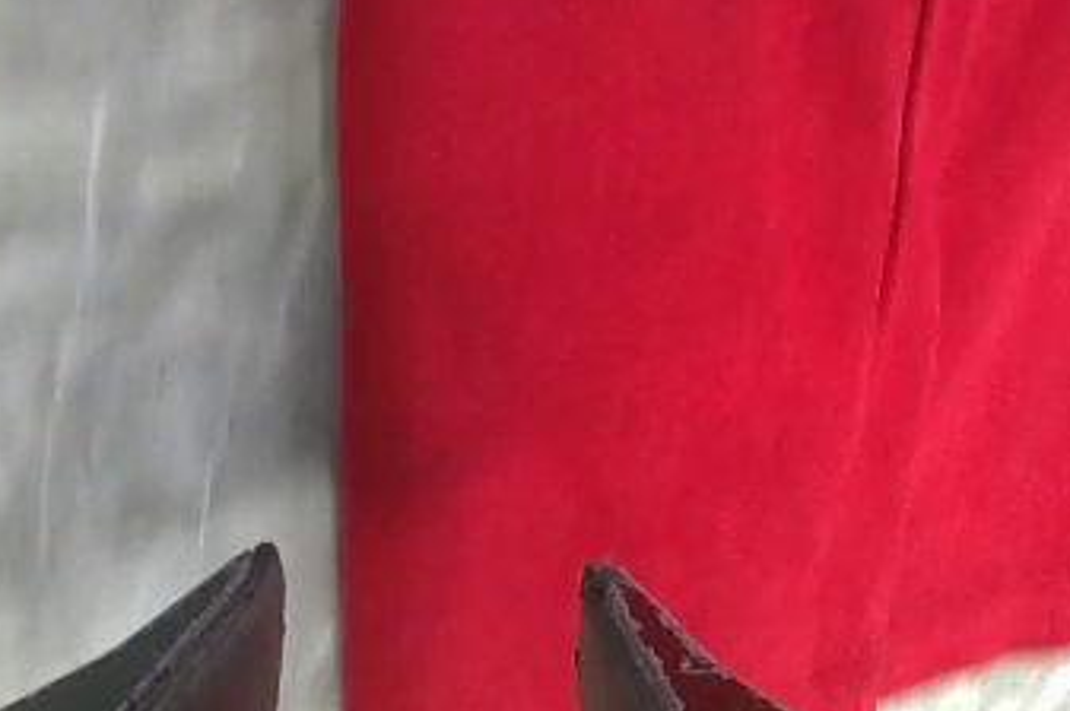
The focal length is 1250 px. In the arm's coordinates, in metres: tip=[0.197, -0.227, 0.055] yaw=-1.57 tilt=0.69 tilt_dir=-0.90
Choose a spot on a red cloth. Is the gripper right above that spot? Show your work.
Red cloth: at (823, 33)
Spot straight below the gripper: (275, 441)
Offset right in the picture ≈ 0.095 m
Offset up in the picture ≈ 0.052 m
Picture right, in the arm's axes = (cos(yaw), sin(yaw)) = (cos(-1.57), sin(-1.57)) = (0.001, -1.000)
Picture up, in the arm's axes = (-sin(yaw), cos(yaw)) = (1.000, 0.001)
Move = offset right × picture right + offset up × picture up = 0.095 × (0.001, -1.000) + 0.052 × (1.000, 0.001) = (0.052, -0.095) m
New position = tip + move = (0.197, -0.227) + (0.052, -0.095) = (0.249, -0.322) m
Length of the move = √(0.052² + (-0.095)²) = 0.108 m
Lined up (within 0.02 m)? 0.108 ≥ 0.02, so no
